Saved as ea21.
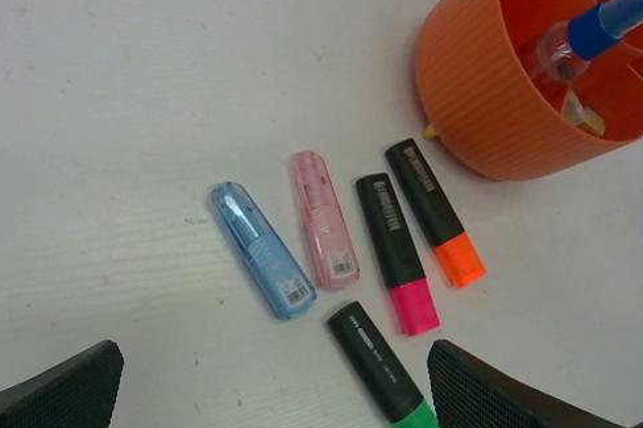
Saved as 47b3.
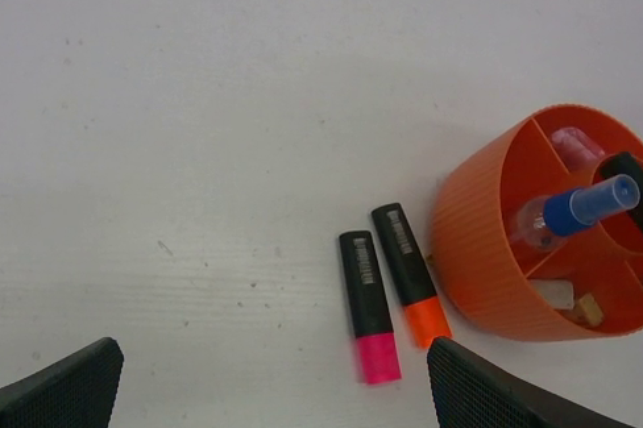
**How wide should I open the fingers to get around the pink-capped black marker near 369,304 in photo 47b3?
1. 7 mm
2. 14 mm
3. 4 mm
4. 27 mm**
4

